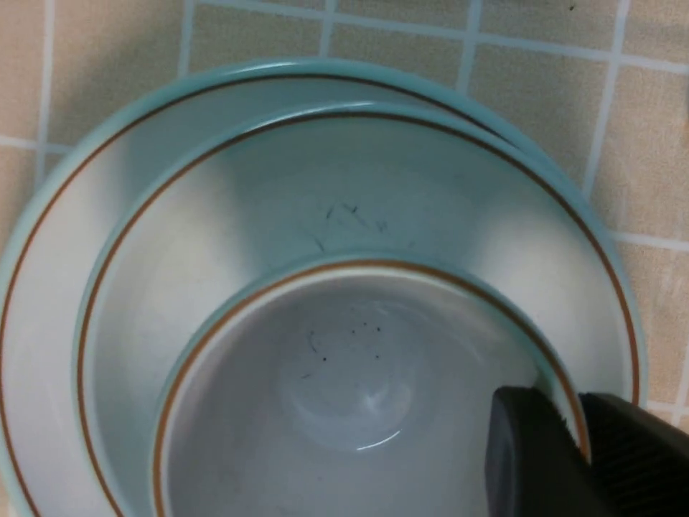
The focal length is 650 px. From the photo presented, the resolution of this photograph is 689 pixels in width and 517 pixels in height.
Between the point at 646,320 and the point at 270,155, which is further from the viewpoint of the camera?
the point at 646,320

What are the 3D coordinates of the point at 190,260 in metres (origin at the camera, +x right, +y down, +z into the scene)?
(-0.041, 0.000, 0.169)

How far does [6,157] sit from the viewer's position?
0.588ft

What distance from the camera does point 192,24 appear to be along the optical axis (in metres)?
0.17

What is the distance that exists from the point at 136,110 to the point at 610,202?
12.7 centimetres

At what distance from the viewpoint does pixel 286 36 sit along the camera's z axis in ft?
0.57

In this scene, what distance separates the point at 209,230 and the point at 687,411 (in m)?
0.14

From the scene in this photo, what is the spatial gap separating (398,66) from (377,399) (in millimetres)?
91

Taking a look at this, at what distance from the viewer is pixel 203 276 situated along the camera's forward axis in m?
0.17

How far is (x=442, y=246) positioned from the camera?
6.61 inches

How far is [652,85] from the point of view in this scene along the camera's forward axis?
6.96 inches

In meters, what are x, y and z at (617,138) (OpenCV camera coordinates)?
(0.073, -0.032, 0.179)

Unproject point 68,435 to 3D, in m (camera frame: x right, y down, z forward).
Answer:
(-0.076, 0.049, 0.177)

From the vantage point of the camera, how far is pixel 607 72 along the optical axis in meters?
0.18

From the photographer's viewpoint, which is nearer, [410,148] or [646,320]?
[410,148]

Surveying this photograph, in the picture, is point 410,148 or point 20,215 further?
point 20,215

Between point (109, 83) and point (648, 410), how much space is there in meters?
0.18

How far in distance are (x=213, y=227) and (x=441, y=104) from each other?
6.5 centimetres

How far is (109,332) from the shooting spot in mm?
170

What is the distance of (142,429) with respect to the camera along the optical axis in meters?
0.18

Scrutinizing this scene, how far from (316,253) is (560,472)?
0.10m
